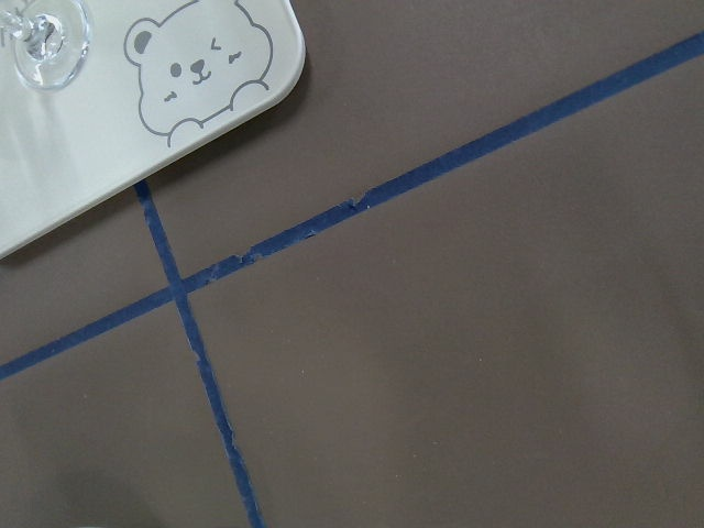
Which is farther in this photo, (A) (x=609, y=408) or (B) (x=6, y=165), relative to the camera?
(B) (x=6, y=165)

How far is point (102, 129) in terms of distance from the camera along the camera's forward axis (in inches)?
13.75

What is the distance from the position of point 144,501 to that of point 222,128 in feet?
0.82

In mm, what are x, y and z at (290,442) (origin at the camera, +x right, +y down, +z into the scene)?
(-38, 109, 307)

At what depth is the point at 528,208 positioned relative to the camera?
267 millimetres

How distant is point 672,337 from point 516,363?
0.244 ft

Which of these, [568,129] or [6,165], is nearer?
[568,129]

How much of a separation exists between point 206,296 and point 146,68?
158 millimetres

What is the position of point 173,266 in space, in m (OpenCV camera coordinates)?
(-0.118, 0.003, 0.333)

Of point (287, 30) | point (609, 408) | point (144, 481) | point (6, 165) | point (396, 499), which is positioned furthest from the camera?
point (6, 165)

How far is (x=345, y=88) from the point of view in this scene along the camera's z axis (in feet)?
0.98

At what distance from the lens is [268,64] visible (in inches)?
12.21

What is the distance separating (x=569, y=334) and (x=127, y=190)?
0.29m

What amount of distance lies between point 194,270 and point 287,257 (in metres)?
0.07

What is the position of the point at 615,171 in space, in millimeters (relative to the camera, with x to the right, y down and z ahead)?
(131, -46, 255)

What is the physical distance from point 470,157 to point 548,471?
0.557 ft

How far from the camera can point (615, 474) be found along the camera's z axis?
25.3cm

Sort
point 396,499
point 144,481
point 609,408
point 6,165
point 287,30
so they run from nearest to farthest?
point 609,408, point 396,499, point 287,30, point 144,481, point 6,165

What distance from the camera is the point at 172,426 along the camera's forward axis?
33.2 cm

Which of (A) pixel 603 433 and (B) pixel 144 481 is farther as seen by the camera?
(B) pixel 144 481

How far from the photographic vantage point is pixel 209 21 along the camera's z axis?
0.33 meters

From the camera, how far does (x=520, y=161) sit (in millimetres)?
268

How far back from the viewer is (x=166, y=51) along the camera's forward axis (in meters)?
0.33
